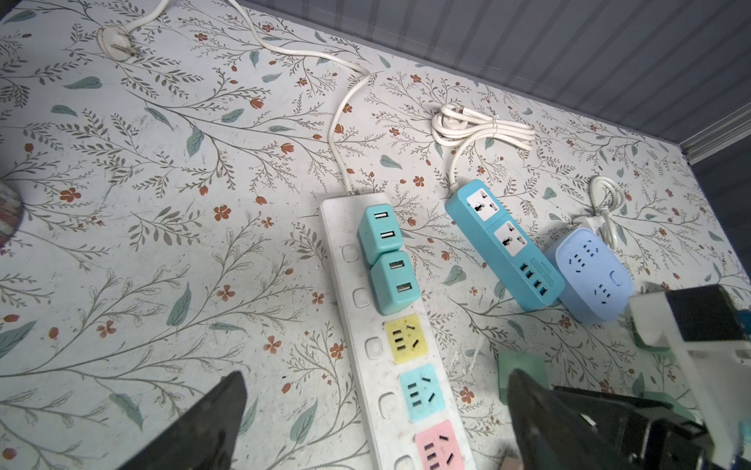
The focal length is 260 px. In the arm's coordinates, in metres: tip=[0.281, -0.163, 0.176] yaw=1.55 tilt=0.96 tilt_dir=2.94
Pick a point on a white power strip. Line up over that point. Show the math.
White power strip: at (394, 451)
Where the gripper would land: (328, 383)
Offset right in the picture ≈ 0.052 m
Offset up in the picture ≈ -0.044 m
Picture right, in the arm's axes = (cos(yaw), sin(yaw)) = (cos(1.55), sin(1.55)) = (0.021, 1.000)
Picture up, in the arm's axes = (-sin(yaw), cos(yaw)) = (-1.000, 0.021)
Move = offset right * picture right + offset up * picture up = 0.052 * (0.021, 1.000) + (-0.044) * (-1.000, 0.021) = (0.045, 0.051) m
Target = tip + move = (0.281, -0.163) + (0.045, 0.051) = (0.326, -0.112) m
Distance to move = sqrt(0.045^2 + 0.051^2) = 0.068 m
Lined up already (within 0.02 m)? 0.068 >= 0.02, so no
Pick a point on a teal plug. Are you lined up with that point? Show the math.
Teal plug: at (392, 273)
Where the gripper would land: (328, 383)
Offset right in the picture ≈ 0.038 m
Offset up in the picture ≈ 0.073 m
Picture right, in the arm's axes = (cos(yaw), sin(yaw)) = (cos(1.55), sin(1.55)) = (0.021, 1.000)
Picture up, in the arm's axes = (-sin(yaw), cos(yaw)) = (-1.000, 0.021)
Move = offset right * picture right + offset up * picture up = 0.038 * (0.021, 1.000) + 0.073 * (-1.000, 0.021) = (-0.072, 0.040) m
Target = tip + move = (0.281, -0.163) + (-0.072, 0.040) = (0.209, -0.123) m
Distance to move = sqrt((-0.072)^2 + 0.040^2) = 0.082 m
Lined up (within 0.02 m)? 0.082 >= 0.02, so no
